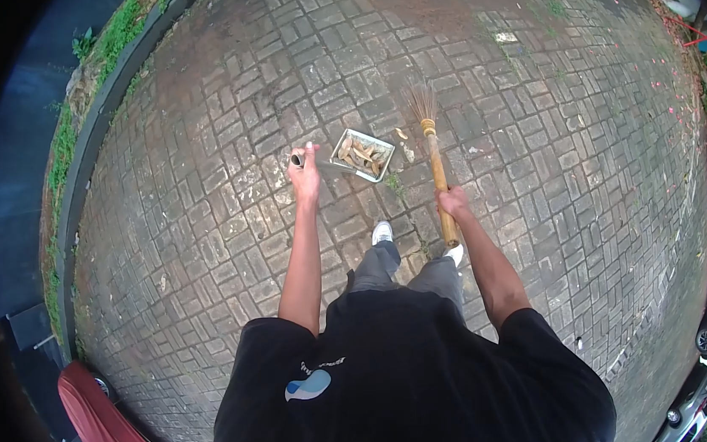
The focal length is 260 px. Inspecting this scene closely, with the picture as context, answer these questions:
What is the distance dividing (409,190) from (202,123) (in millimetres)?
1427

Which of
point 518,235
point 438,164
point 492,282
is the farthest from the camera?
point 518,235

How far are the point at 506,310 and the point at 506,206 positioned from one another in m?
1.21

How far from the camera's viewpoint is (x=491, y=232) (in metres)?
1.33

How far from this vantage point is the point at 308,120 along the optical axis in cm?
139.3

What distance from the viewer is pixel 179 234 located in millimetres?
1533

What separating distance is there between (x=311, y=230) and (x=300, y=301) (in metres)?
0.13

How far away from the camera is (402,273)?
1400 millimetres

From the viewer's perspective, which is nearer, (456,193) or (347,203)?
(456,193)

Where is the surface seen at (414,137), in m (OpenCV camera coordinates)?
(0.322, -0.453, 1.334)

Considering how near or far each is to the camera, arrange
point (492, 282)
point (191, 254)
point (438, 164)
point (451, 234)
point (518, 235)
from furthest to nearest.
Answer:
point (191, 254), point (518, 235), point (438, 164), point (451, 234), point (492, 282)

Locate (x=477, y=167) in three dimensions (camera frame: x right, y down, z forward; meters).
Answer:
(0.687, -0.311, 1.327)

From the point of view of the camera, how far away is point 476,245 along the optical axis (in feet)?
1.53

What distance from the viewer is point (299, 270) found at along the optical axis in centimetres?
43.7

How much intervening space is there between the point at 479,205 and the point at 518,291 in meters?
1.08

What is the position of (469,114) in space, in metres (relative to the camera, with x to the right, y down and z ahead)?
(0.654, -0.626, 1.311)

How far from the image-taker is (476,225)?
1.619 feet

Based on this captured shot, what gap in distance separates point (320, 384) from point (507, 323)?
26.7cm

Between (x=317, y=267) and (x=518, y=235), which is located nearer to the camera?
(x=317, y=267)

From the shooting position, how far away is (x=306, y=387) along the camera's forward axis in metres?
0.22

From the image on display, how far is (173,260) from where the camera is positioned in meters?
1.56

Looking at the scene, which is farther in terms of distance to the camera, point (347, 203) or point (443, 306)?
point (347, 203)

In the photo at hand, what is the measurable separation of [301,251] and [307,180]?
0.445ft
